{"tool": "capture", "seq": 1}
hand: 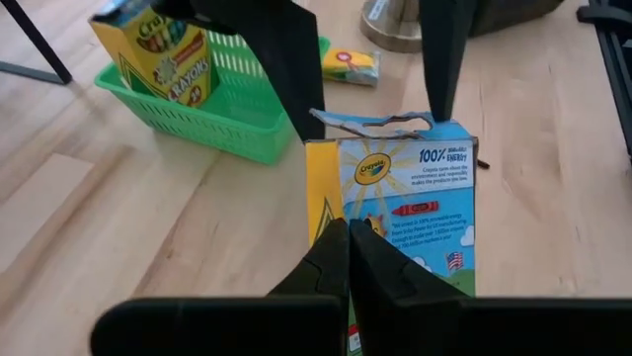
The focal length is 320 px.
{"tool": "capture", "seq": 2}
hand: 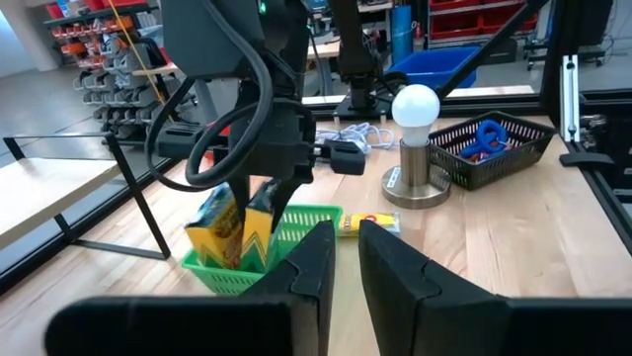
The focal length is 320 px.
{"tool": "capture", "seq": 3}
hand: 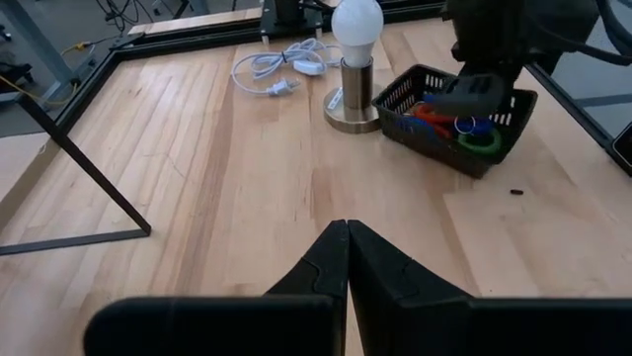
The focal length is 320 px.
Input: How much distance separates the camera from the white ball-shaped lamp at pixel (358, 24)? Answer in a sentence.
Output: From the viewpoint of this photo, the white ball-shaped lamp at pixel (358, 24) is 34.9 centimetres away.
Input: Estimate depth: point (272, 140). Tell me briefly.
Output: The z-distance from the camera to point (272, 140) is 43.7 centimetres.
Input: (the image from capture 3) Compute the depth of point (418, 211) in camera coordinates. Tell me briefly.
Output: Point (418, 211) is at a depth of 33.5 centimetres.
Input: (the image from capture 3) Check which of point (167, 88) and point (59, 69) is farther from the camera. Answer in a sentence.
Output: Measured from the camera, the farther of point (167, 88) and point (59, 69) is point (59, 69).
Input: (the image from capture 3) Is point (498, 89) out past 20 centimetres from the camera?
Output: Yes.
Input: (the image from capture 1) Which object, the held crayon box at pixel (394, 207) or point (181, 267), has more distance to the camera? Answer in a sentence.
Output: Looking at the held crayon box at pixel (394, 207) and point (181, 267), the one further back is point (181, 267).
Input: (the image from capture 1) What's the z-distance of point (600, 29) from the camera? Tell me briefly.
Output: The distance from the camera to point (600, 29) is 37.4 centimetres.
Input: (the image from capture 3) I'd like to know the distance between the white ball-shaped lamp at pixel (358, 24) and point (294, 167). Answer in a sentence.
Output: Taking depth into account, the white ball-shaped lamp at pixel (358, 24) and point (294, 167) are 17.8 centimetres apart.
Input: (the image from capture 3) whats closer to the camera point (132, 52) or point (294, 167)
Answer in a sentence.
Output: Of the two, point (132, 52) and point (294, 167), the one nearest the camera is point (294, 167).
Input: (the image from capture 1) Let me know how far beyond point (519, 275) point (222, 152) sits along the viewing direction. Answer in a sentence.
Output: Point (222, 152) is more remote from the camera than point (519, 275) by 5.6 centimetres.
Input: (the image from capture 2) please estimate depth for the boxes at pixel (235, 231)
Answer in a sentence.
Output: The boxes at pixel (235, 231) have a depth from the camera of 33.2 centimetres.
